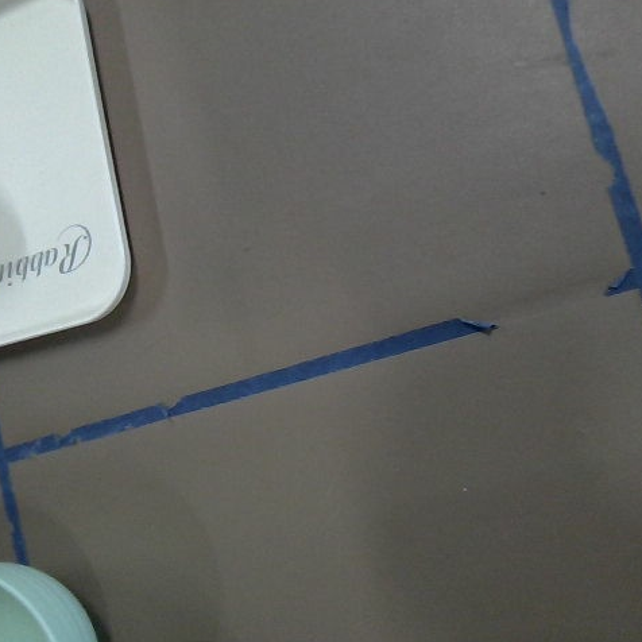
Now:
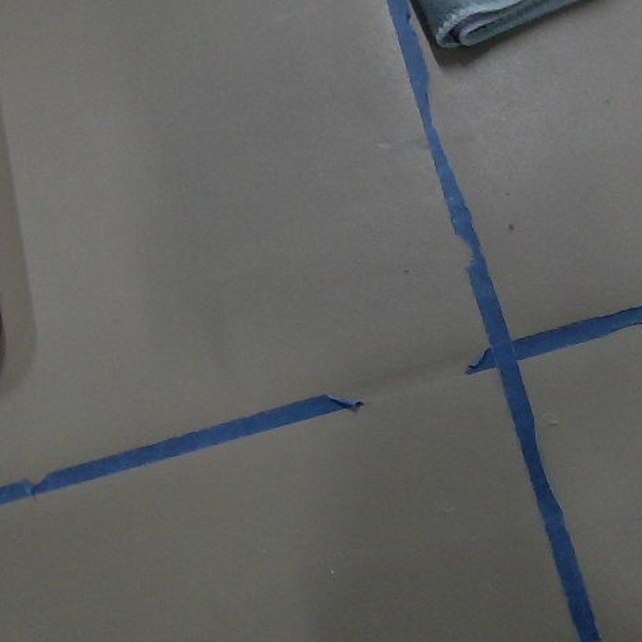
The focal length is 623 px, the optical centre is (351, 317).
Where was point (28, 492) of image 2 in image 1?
[164, 415]
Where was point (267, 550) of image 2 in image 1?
[400, 469]
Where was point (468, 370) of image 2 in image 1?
[608, 291]
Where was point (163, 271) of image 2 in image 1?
[291, 200]
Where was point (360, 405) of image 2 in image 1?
[494, 328]
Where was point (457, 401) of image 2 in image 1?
[596, 323]
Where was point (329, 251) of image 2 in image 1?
[461, 174]
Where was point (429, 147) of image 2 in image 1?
[568, 64]
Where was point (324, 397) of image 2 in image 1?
[456, 320]
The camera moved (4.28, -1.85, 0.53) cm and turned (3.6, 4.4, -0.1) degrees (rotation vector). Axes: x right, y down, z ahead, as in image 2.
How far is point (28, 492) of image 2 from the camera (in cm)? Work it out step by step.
Match in image 1: (164, 415)
Lens distortion: small
With the camera's turn undone = (164, 415) rotated by (-3.6, -4.4, 0.1) degrees = (108, 458)
Parallax in x = 108 − 28 = 80 px
Pixels from centre = 108 − 351 = -243 px
Depth = (focal length × move right − pixels from centre × move ahead) / parallax = (623 × 4.28 − (-243) × 0.53) / 80 = (2666.44 − (-128.79)) / 80 = 2795.23 / 80 = 34.9 cm
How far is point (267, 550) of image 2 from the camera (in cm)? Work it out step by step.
Match in image 1: (400, 469)
Lens distortion: small
With the camera's turn undone = (400, 469) rotated by (-3.6, -4.4, 0.1) degrees = (352, 511)
Parallax in x = 352 − 267 = 85 px
Pixels from centre = 352 − 351 = 1 px
Depth = (focal length × move right − pixels from centre × move ahead) / parallax = (623 × 4.28 − 1 × 0.53) / 85 = (2666.44 − 0.53) / 85 = 2665.91 / 85 = 31.4 cm
